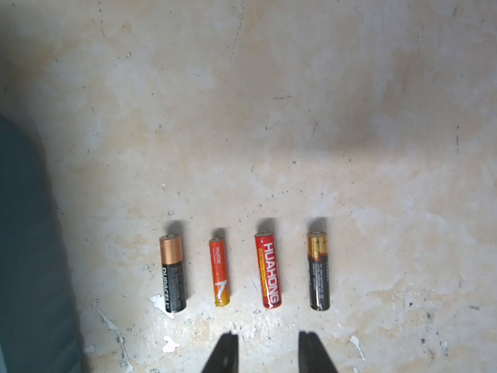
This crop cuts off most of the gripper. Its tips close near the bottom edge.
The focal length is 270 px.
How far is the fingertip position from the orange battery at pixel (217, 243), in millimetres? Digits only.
97
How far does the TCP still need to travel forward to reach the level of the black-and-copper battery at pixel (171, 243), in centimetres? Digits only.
8.6
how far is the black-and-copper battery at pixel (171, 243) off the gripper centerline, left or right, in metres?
left 0.061
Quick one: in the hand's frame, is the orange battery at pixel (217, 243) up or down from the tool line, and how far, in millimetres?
down 22
